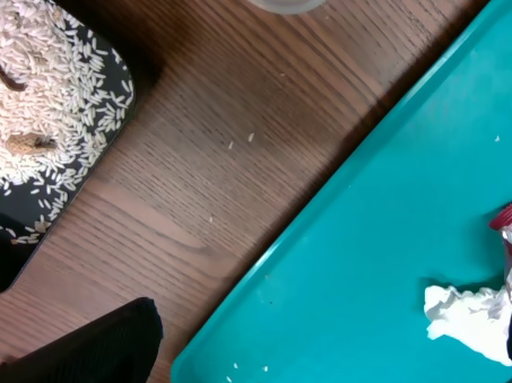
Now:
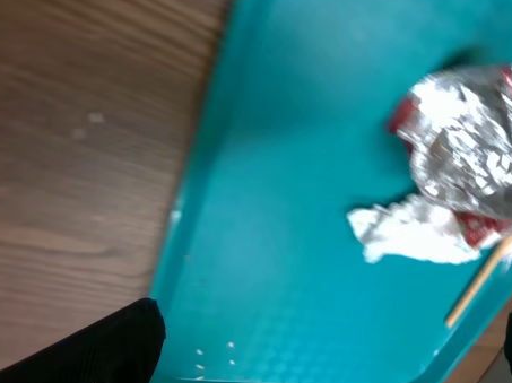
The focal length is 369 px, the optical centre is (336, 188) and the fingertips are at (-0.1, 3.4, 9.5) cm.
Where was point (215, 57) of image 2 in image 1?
[370, 122]
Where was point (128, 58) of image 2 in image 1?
[299, 99]
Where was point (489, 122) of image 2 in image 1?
out of view
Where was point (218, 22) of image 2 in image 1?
[384, 93]
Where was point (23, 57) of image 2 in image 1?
[219, 74]
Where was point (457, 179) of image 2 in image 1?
out of view
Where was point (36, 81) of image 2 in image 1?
[219, 95]
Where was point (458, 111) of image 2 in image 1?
out of view
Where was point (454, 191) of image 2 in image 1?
out of view
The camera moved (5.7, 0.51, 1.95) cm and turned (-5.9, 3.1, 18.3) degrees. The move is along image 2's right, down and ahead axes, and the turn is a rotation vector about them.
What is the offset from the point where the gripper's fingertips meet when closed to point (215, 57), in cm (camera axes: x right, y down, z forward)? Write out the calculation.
Same point in image 1: (370, 122)
Lens distortion: small
Without the rotation = (370, 122) rotated by (5.9, -3.1, -18.3) degrees = (322, 78)
Disparity in x = 322 - 215 = 107 px
Pixels from centre = 322 - 336 = -14 px
Depth = (focal length · move right - pixels from centre · move ahead) / disparity = (369 · 5.7 - (-14) · 1.95) / 107 = (2103.3 - (-27.3)) / 107 = 2130.6 / 107 = 19.9 cm
Right of the camera ≈ -6.6 cm
Down from the camera ≈ -7.2 cm
From the fingertips = (right, down, depth) - fingertips = (-6.6, -7.2, 19.9) - (-0.1, 3.4, 9.5) = (-6.5, -10.6, 10.4) cm
If I closed now, would that point be between the fingertips? no
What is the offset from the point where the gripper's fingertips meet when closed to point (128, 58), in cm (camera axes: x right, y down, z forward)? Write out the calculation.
Same point in image 1: (299, 99)
Lens distortion: small
Without the rotation = (299, 99) rotated by (5.9, -3.1, -18.3) degrees = (244, 77)
Disparity in x = 244 - 128 = 116 px
Pixels from centre = 244 - 336 = -92 px
Depth = (focal length · move right - pixels from centre · move ahead) / disparity = (369 · 5.7 - (-92) · 1.95) / 116 = (2103.3 - (-179.4)) / 116 = 2282.7 / 116 = 19.7 cm
Right of the camera ≈ -11.3 cm
Down from the camera ≈ -7.1 cm
From the fingertips = (right, down, depth) - fingertips = (-11.3, -7.1, 19.7) - (-0.1, 3.4, 9.5) = (-11.2, -10.5, 10.2) cm
If I closed now, would that point be between the fingertips? no
